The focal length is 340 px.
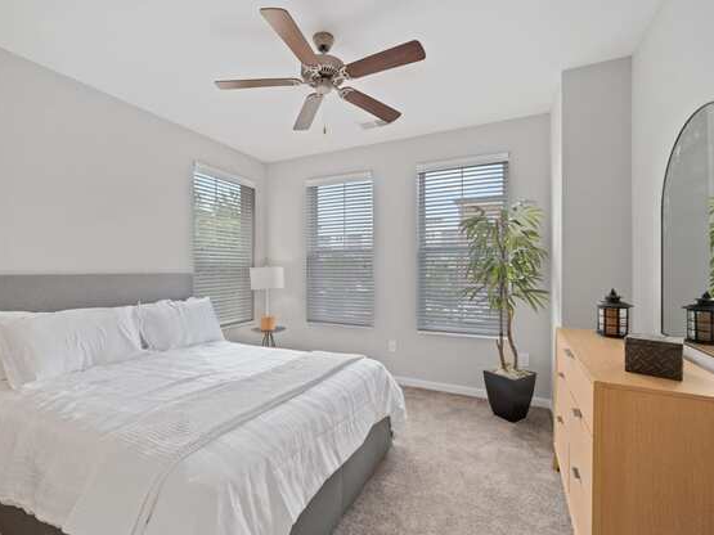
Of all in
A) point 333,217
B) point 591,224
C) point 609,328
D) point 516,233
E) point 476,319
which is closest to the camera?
point 609,328

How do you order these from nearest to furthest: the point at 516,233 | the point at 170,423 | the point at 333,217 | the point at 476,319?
1. the point at 170,423
2. the point at 516,233
3. the point at 476,319
4. the point at 333,217

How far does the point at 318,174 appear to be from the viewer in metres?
4.26

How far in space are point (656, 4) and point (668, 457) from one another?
89.6 inches

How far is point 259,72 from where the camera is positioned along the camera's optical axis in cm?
245

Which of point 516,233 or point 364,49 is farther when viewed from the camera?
point 516,233

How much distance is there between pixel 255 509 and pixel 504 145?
11.4 feet

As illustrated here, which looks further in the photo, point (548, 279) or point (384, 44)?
point (548, 279)

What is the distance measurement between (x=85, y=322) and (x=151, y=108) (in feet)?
6.41

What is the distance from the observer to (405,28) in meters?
2.02

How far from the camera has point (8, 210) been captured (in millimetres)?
2203

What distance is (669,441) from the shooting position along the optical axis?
42.3 inches

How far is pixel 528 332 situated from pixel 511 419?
849 mm

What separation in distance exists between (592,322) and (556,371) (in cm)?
49

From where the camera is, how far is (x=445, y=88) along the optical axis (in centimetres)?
271

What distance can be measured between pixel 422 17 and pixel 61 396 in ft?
9.10

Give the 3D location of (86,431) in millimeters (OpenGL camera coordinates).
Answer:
(-1103, -669, -1360)

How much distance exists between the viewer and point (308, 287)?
14.2ft

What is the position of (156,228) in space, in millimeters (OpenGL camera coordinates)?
(-1879, 367, -3131)

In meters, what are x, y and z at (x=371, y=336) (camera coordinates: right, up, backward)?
(0.16, -0.81, -3.97)

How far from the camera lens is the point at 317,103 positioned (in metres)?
2.17

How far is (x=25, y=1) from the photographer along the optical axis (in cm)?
179

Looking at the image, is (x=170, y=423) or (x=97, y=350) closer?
(x=170, y=423)
